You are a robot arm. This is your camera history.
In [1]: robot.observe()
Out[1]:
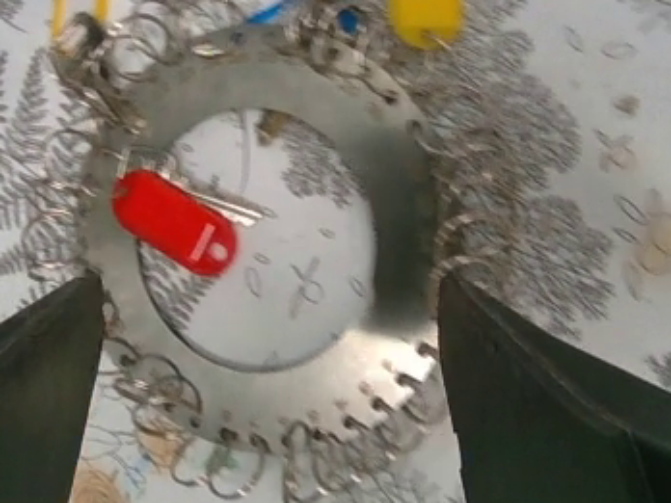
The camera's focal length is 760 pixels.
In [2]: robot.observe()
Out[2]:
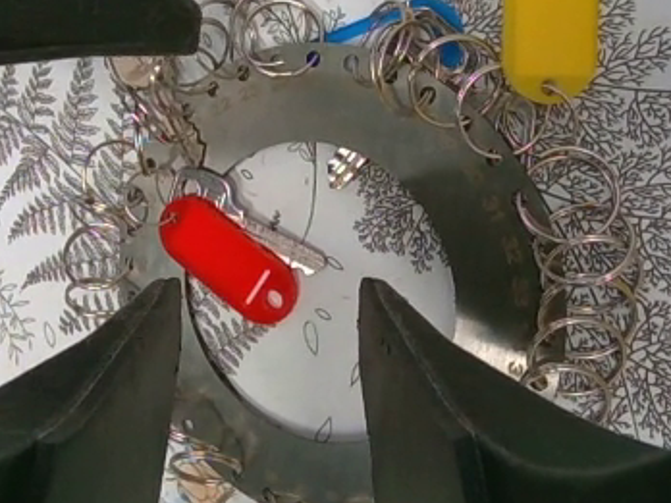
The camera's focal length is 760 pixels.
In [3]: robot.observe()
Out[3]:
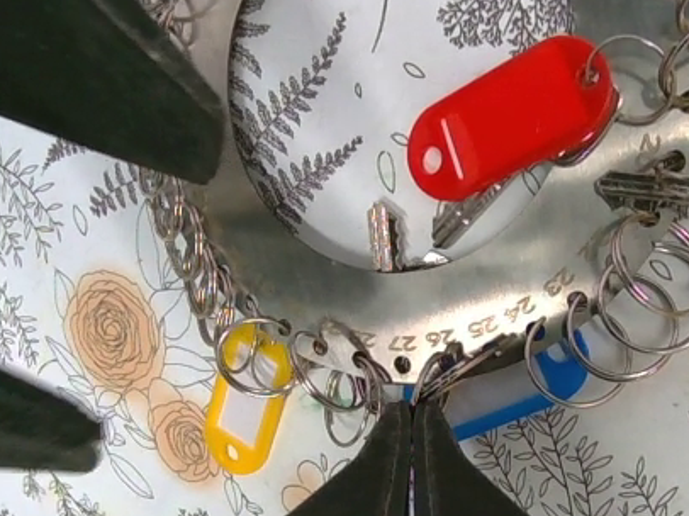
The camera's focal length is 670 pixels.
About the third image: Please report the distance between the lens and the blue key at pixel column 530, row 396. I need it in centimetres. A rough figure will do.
15 cm from the camera.

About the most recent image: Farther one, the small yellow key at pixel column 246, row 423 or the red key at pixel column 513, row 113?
The small yellow key, by depth.

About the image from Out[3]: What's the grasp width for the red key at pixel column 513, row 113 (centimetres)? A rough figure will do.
About 2 cm, judging by the image.

